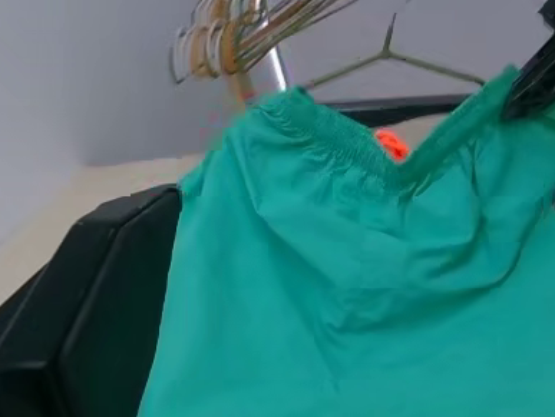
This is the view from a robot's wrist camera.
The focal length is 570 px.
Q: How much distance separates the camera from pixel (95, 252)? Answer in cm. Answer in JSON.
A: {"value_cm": 7.4}
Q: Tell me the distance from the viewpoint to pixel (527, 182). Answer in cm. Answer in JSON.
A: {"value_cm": 37.0}
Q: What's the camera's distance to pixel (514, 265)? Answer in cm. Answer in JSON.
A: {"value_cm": 36.2}
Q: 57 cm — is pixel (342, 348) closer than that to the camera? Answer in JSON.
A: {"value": true}
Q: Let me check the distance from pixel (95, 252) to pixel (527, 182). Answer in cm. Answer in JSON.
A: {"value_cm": 35.4}
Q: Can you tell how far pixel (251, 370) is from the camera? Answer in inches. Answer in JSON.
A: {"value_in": 14.2}
